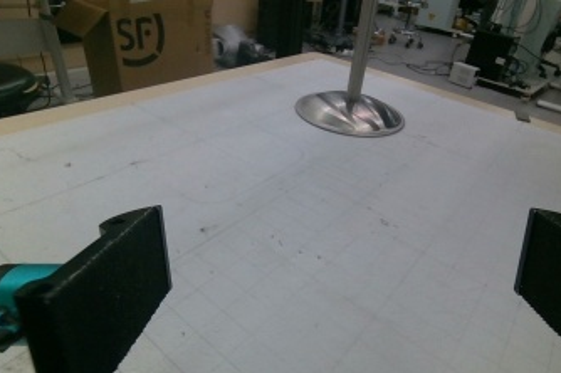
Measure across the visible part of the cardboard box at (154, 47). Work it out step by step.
Physical span ≈ 55.2 cm
Edge pixels: (84, 47), (210, 47)
Span in pixels = 210 − 84 = 126 px
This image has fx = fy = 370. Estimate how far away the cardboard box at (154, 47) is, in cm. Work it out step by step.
Distance from the camera = focal length × physical span ÷ span in pixels = 370 × 55.2 ÷ 126 = 162.1 cm
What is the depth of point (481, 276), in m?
0.269
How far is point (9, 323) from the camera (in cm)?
6.7
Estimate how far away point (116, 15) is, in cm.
141.1
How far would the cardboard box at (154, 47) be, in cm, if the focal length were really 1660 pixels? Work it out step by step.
Distance from the camera = focal length × physical span ÷ span in pixels = 1660 × 55.2 ÷ 126 = 727.2 cm
